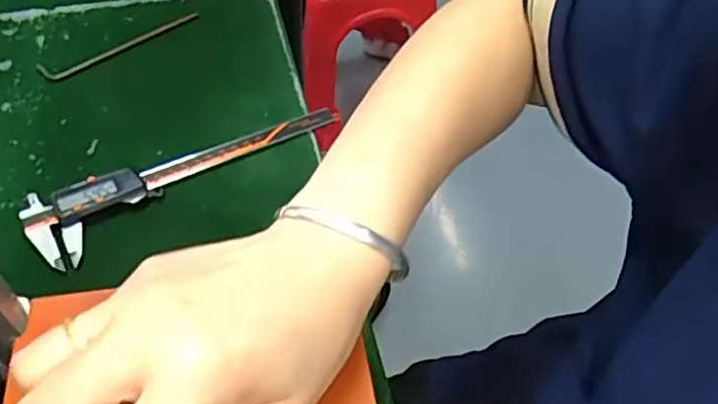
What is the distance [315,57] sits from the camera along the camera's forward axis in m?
1.294

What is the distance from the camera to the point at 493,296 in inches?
38.66

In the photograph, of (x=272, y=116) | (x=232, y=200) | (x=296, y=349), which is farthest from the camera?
(x=272, y=116)

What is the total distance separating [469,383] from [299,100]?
0.843 ft

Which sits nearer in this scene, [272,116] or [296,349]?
[296,349]

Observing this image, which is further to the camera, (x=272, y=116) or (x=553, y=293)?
(x=553, y=293)

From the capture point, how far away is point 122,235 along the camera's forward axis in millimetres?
415

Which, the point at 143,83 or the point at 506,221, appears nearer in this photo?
the point at 143,83

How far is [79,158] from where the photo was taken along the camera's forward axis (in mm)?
460

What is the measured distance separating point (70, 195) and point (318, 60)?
931 millimetres

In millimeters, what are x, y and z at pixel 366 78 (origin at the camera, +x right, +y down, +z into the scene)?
(19, -332, 1694)

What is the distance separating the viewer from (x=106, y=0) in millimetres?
581

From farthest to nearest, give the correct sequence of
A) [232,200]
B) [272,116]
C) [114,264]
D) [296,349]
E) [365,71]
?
[365,71] > [272,116] > [232,200] > [114,264] > [296,349]

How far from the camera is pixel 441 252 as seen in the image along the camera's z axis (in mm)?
951

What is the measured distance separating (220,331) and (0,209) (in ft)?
1.028

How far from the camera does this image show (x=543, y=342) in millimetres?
461

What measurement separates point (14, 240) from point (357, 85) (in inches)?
53.00

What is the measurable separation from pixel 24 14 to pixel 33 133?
0.163m

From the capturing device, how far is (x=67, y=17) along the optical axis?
565 millimetres

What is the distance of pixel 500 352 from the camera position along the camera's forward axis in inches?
20.17

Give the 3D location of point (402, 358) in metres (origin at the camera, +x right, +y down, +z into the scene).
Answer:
(0.068, 0.250, 1.011)

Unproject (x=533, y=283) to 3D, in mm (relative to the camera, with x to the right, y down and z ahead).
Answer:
(264, 123, 970)

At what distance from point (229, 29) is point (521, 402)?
0.392 metres
